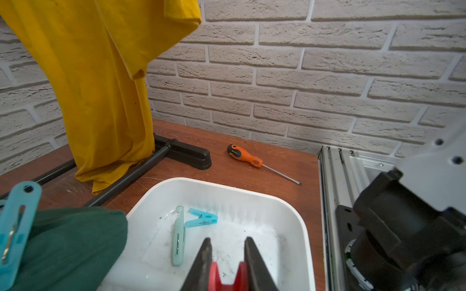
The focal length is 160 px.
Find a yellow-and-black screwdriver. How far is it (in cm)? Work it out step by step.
Pixel: (237, 152)
Opposite edges: (227, 147), (301, 184)
Apparent size = sqrt((301 - 227)^2 + (184 - 147)^2) = 83 px
Real size: about 19.9 cm
Distance from the camera = focal length * real size / apparent size = 160 * 19.9 / 83 = 38.4 cm
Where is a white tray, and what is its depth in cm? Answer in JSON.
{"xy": [256, 215], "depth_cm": 28.1}
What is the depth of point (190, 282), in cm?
6.3
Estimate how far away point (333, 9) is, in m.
0.34
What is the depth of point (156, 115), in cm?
69.9
